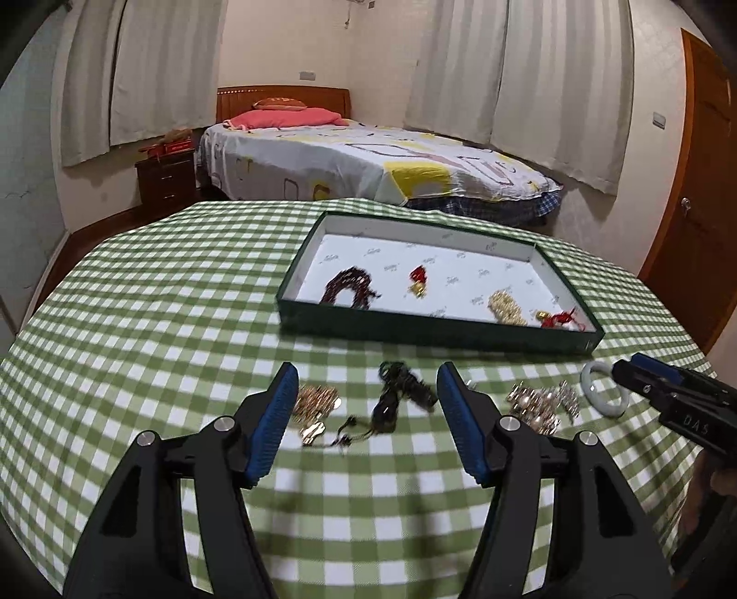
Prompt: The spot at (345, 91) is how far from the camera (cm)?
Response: Around 233.5 centimetres.

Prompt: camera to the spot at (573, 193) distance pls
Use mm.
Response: Roughly 1293 millimetres.

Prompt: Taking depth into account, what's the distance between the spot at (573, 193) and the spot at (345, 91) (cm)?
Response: Just about 232.1 centimetres.

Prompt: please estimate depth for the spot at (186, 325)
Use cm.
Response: Around 22.3 centimetres.

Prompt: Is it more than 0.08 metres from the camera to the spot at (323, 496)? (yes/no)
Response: yes

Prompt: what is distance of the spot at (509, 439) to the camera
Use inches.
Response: Approximately 2.6 inches.

